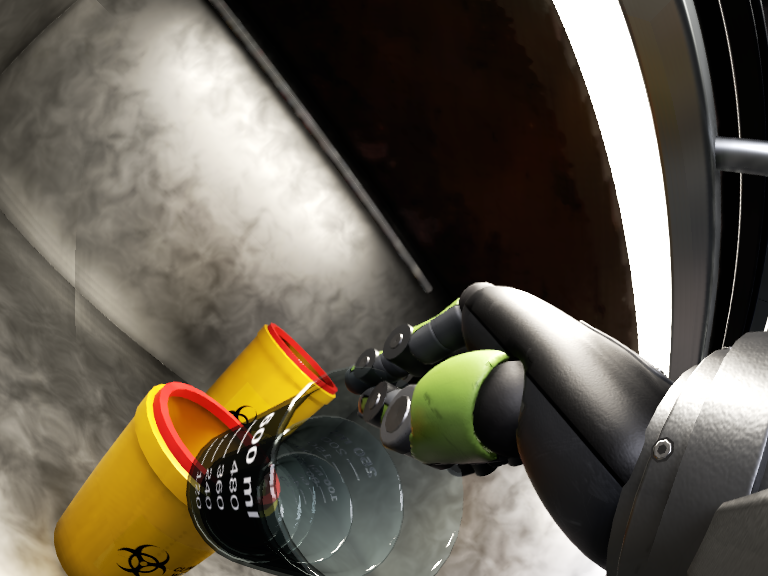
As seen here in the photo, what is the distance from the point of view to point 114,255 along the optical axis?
65.9cm

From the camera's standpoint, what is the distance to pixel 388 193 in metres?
0.873

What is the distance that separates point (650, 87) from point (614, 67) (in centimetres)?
22.9

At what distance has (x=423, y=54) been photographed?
40.9cm

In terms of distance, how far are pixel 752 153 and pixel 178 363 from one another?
3.089 ft

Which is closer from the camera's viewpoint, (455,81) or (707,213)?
(707,213)

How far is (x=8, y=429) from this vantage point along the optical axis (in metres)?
0.267

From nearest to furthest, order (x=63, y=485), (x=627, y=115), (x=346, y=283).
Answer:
(x=627, y=115), (x=63, y=485), (x=346, y=283)

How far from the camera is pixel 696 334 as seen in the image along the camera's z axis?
122 millimetres

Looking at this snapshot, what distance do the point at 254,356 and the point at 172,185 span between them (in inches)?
15.07

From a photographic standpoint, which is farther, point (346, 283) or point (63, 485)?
point (346, 283)

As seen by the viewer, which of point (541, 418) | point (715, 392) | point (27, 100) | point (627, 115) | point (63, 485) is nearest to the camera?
point (715, 392)

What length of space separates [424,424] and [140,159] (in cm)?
76.9

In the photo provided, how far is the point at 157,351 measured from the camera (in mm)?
762

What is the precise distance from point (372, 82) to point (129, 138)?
473 mm

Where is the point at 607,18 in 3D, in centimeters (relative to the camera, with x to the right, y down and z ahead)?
(16.1, -19.5, 20.5)

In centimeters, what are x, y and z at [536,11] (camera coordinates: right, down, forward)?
(12.6, -22.9, 25.3)

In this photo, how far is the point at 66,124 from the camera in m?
0.528

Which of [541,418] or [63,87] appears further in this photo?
[63,87]

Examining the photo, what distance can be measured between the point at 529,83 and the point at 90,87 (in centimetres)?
74.4

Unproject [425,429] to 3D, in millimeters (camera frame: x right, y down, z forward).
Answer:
(11, 37, 99)

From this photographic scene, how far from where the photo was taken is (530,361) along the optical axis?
0.083 metres

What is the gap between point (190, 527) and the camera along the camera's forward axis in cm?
22.7
